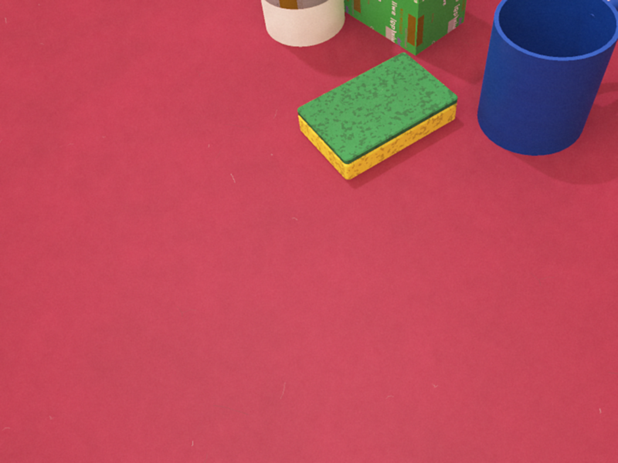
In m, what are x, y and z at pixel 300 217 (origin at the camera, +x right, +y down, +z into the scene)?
(-0.007, -0.010, 0.462)

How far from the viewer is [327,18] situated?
55.4 centimetres

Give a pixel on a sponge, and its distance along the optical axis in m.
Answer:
(377, 114), 0.480 m

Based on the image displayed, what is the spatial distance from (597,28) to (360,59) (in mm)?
196

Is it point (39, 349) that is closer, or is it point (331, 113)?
point (39, 349)

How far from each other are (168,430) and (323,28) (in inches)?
14.54

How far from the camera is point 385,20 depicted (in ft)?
1.808

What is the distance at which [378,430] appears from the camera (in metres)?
0.369

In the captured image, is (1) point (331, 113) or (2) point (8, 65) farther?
(2) point (8, 65)

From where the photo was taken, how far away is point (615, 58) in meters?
0.523

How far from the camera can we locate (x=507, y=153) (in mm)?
477

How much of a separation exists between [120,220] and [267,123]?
14.5 cm

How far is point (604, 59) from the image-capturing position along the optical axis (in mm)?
407

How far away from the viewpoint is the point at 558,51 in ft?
1.578

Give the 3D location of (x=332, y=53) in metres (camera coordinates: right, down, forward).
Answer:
(0.021, -0.162, 0.562)

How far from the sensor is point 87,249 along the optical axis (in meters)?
0.465

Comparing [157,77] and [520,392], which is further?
[157,77]

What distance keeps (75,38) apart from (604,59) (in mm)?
479
